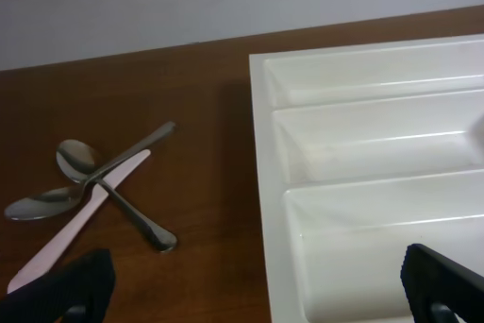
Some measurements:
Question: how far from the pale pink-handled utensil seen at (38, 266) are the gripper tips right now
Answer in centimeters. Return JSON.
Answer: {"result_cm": 24.6}

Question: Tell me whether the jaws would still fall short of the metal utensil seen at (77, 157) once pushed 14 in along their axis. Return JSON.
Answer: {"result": false}

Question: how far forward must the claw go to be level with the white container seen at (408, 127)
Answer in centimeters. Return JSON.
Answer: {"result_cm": 22.6}

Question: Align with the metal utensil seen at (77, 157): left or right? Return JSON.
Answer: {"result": "left"}

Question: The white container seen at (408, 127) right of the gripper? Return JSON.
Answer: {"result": true}

